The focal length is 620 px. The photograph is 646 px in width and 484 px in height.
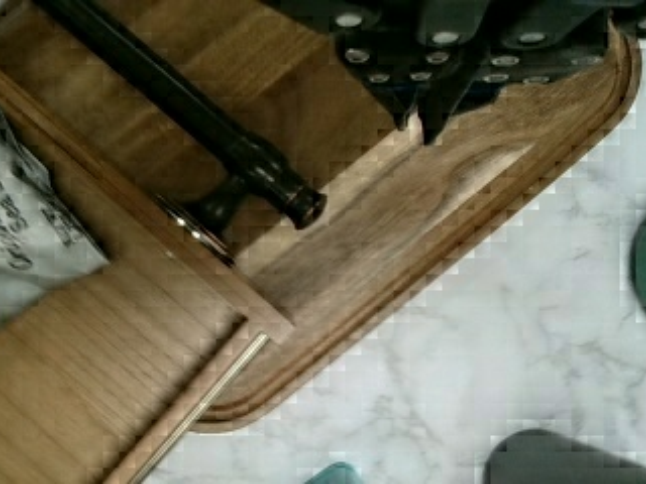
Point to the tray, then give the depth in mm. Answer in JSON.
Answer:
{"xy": [467, 190], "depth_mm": 401}

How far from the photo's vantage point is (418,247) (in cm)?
39.6

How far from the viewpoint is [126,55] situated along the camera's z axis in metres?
0.324

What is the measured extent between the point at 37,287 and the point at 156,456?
0.123m

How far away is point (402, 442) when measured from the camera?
39.9 cm

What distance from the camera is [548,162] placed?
0.406 meters

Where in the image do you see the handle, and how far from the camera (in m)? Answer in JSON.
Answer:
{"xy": [184, 99], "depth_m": 0.325}

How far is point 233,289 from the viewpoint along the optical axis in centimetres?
28.8

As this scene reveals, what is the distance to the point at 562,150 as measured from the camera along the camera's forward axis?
407 mm

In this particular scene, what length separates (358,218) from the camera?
1.298 ft

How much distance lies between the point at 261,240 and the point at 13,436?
183mm

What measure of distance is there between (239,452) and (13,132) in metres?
0.234

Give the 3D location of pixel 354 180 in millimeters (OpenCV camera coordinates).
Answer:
(20, -39, 398)

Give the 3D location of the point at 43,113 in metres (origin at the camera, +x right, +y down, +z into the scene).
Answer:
(-0.141, -0.065, 0.309)

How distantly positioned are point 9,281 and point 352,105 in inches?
9.04

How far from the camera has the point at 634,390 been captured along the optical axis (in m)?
0.410
